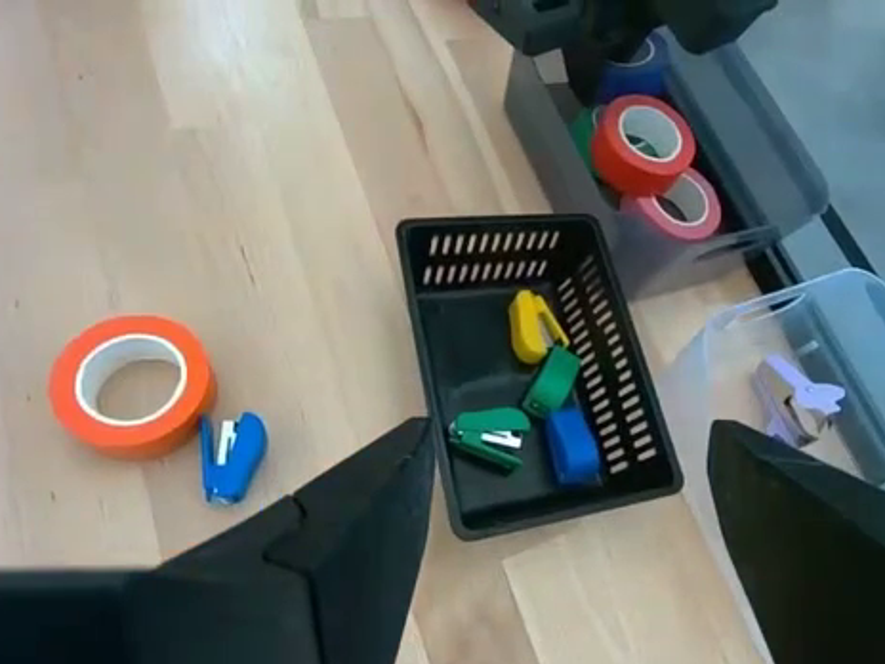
The horizontal direction the black basket near (473, 258) must move in the image to reach the orange tape roll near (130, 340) is left.
Measured against the black basket near (473, 258), the small blue stapler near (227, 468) falls to the left in the image.
Gripper direction (vertical, image) to get closer to the small blue stapler: down.
